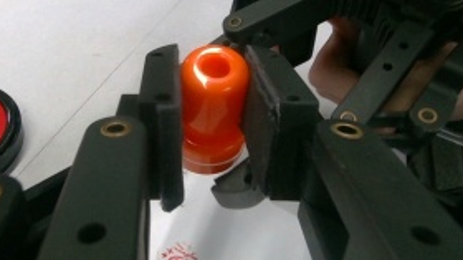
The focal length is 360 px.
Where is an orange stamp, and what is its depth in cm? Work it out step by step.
Position in the image: (214, 106)
Endpoints: (214, 45), (214, 173)
Apparent span = 173 - 45 = 128 px
Actual span ≈ 3.9 cm
Depth = focal length * actual span / apparent span = 360 * 3.9 / 128 = 11.0 cm
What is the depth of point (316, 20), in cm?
15.3
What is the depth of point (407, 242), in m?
0.049
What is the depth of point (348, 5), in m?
0.149
